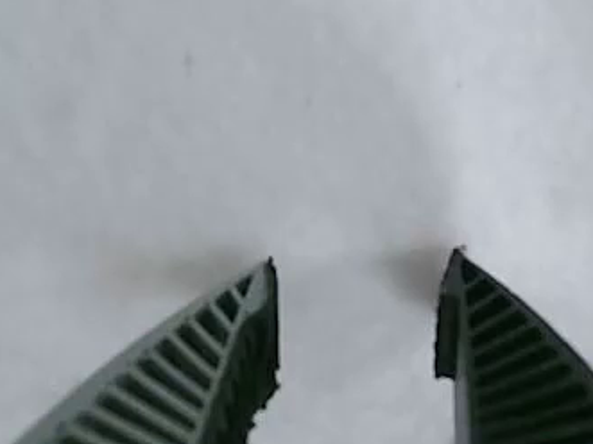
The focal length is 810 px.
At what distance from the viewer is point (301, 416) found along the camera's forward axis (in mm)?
138

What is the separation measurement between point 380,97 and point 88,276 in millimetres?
55

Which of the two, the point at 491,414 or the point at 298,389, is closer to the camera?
the point at 491,414

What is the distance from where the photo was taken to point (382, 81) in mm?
123

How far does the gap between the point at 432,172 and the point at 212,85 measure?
0.037 metres

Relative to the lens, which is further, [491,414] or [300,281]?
[300,281]

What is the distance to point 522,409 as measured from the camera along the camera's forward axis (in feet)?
0.308

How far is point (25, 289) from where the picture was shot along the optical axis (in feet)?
0.437

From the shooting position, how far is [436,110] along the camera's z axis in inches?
4.88

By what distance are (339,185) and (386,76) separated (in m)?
0.019

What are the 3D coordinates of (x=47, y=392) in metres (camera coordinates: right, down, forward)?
(-0.041, 0.028, 0.139)

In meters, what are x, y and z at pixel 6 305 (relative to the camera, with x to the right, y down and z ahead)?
(-0.047, 0.013, 0.134)

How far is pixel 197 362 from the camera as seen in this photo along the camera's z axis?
0.099 metres

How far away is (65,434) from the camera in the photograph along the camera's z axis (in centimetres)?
8.5

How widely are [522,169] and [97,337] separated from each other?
0.241 feet

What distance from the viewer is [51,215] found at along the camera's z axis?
0.130 m

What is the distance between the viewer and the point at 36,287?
133 mm

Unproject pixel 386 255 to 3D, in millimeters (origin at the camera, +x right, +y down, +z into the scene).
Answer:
(14, 5, 130)

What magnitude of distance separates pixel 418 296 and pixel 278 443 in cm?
3.4

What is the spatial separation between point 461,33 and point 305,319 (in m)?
0.052
